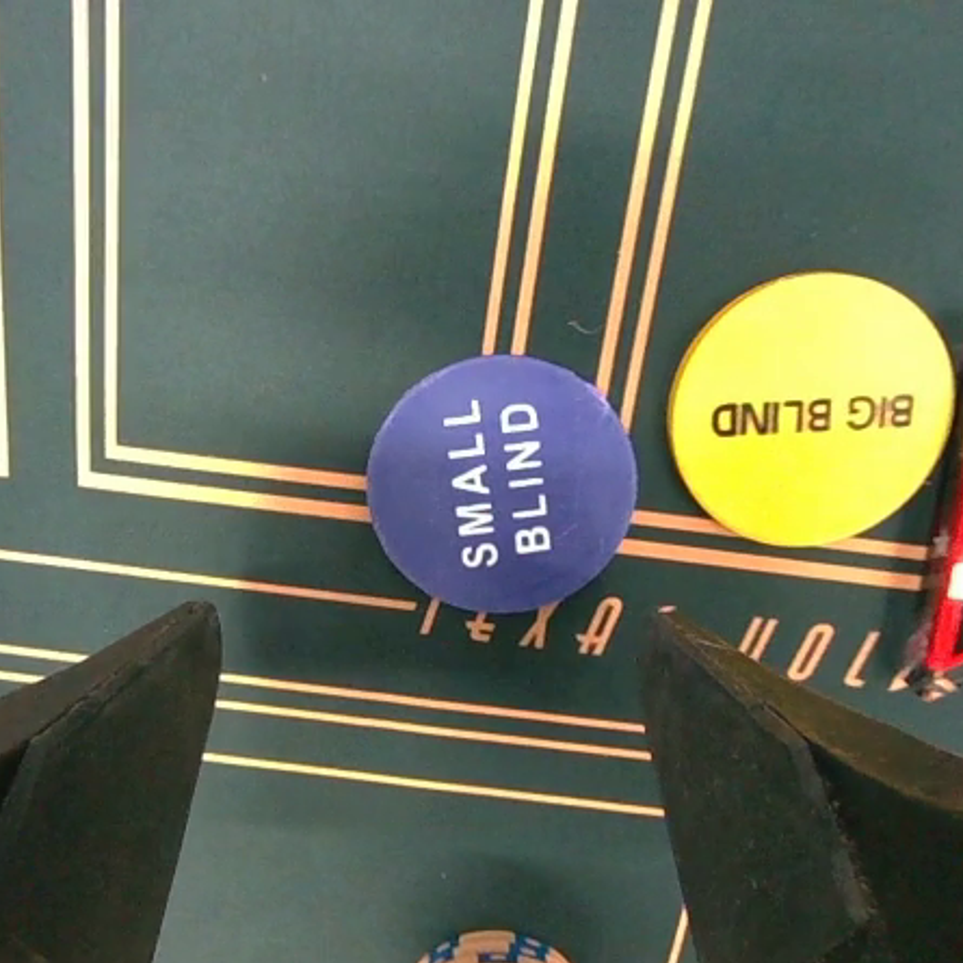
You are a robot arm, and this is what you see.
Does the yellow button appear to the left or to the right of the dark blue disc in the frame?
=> right
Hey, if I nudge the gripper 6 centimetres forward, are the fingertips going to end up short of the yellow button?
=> no
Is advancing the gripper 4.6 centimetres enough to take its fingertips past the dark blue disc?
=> yes
